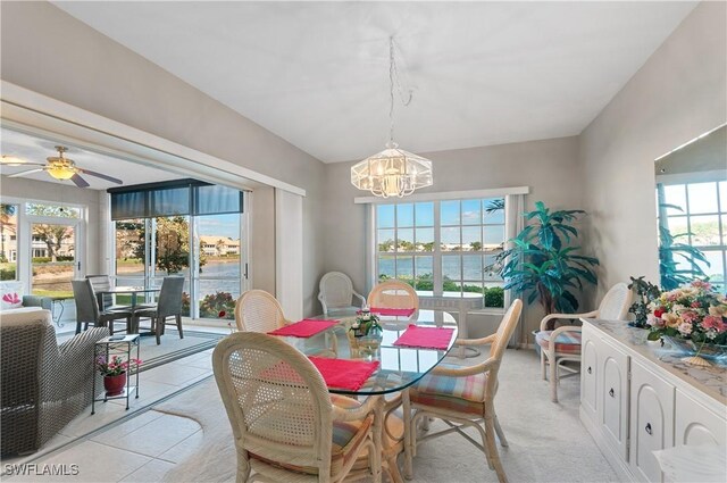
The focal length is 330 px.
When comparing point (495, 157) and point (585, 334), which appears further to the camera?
point (495, 157)

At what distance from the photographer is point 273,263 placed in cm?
389

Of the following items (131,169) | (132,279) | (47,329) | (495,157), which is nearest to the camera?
(47,329)

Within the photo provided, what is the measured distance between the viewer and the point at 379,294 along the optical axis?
3.19 metres

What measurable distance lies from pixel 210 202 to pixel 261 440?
522cm

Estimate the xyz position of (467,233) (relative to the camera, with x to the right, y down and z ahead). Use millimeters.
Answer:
(1487, -114, 4652)

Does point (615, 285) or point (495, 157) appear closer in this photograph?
point (615, 285)

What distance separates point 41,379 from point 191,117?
212 centimetres

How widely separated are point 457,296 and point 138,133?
375cm

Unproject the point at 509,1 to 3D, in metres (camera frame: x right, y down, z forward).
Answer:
(0.82, -1.35, 1.83)

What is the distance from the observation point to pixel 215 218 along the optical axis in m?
5.93

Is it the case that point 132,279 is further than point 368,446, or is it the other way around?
point 132,279

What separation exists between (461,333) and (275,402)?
3.22 meters

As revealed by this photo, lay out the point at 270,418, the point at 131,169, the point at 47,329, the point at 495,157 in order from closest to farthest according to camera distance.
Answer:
the point at 270,418 < the point at 47,329 < the point at 495,157 < the point at 131,169

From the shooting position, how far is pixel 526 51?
2.31 meters

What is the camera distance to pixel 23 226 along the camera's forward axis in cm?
563

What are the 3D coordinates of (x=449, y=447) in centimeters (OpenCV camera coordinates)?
(56, 134, 212)

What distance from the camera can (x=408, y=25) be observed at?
2.03m

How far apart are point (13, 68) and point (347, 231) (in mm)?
3789

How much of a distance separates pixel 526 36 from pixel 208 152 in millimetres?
2625

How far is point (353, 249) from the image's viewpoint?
5.01 metres

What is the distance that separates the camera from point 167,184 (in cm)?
603

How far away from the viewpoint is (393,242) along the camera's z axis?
5.00 metres
